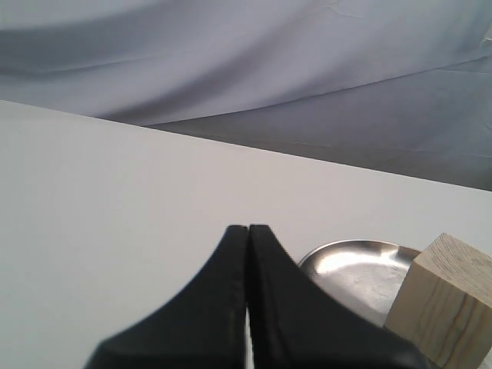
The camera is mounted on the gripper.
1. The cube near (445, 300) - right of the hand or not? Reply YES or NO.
YES
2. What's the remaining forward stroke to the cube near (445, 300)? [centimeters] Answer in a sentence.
Only counting the approach direction, the cube near (445, 300) is forward of the fingertip plane by 14.2 centimeters.
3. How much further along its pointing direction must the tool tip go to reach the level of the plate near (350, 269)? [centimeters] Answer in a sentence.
The forward offset of the plate near (350, 269) from the gripper's fingertips along the tool axis is 24.2 centimeters.
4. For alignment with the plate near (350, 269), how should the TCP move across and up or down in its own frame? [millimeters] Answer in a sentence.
The in-plane displacement from the gripper axis to the plate near (350, 269) amounts to 111 millimeters right and 173 millimeters down.
